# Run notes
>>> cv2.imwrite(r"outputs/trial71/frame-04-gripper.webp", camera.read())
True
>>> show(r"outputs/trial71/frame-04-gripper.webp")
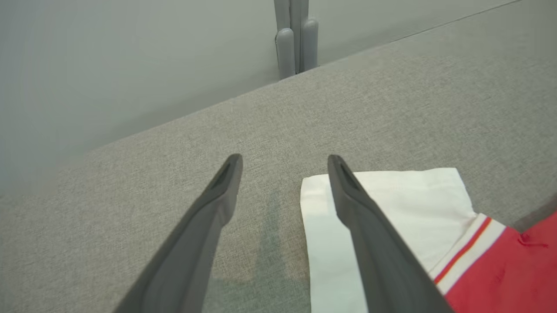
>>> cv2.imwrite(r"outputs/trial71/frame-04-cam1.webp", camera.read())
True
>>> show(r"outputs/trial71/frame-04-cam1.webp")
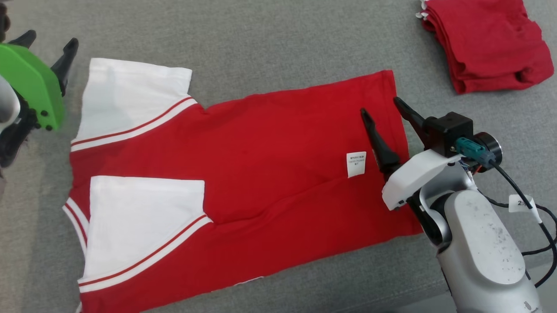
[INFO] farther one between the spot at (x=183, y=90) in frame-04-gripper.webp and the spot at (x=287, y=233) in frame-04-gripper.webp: spot at (x=183, y=90) in frame-04-gripper.webp
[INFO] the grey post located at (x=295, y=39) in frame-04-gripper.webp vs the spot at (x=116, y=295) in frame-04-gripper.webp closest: spot at (x=116, y=295) in frame-04-gripper.webp
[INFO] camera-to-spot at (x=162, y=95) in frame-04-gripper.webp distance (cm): 49
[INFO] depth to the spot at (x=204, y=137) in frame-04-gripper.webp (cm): 22
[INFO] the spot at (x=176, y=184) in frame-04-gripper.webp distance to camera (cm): 20
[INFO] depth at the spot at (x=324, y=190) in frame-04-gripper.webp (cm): 18
